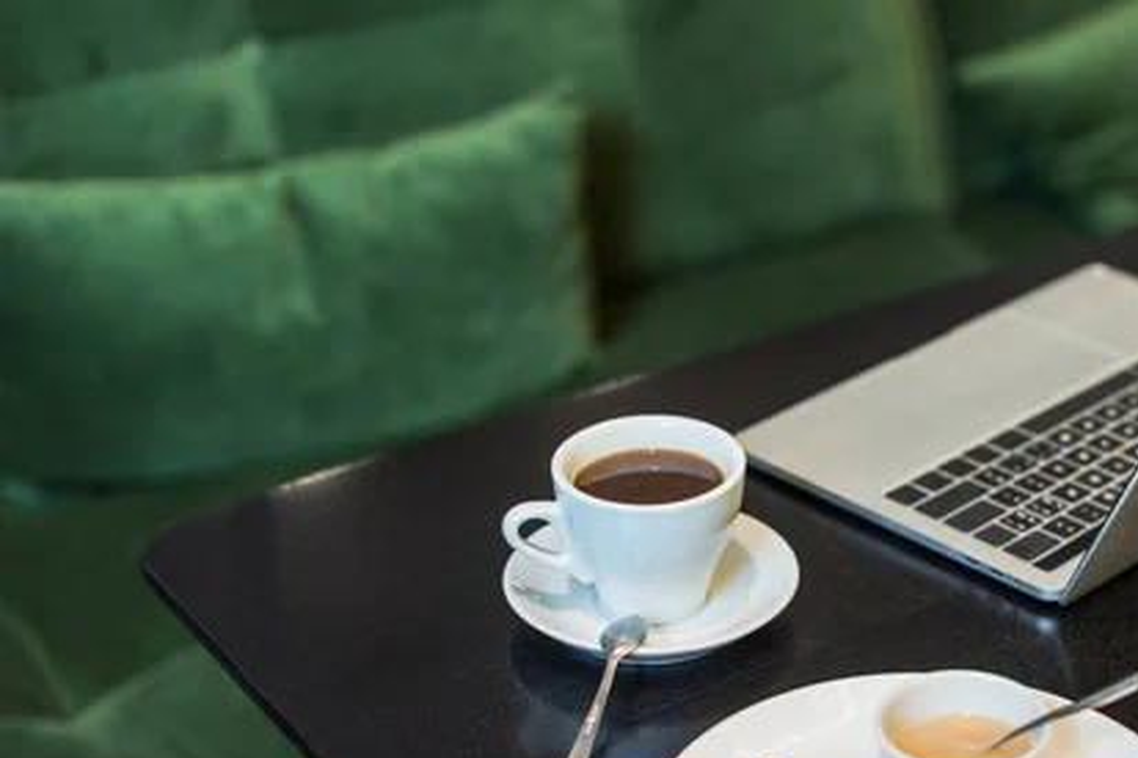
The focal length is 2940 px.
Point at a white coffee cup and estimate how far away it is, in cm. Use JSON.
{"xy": [637, 533], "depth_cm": 128.1}
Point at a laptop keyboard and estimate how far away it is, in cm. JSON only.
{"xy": [1059, 464], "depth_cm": 145.7}
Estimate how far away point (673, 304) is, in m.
2.036
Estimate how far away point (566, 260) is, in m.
1.933
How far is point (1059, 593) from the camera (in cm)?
134.3
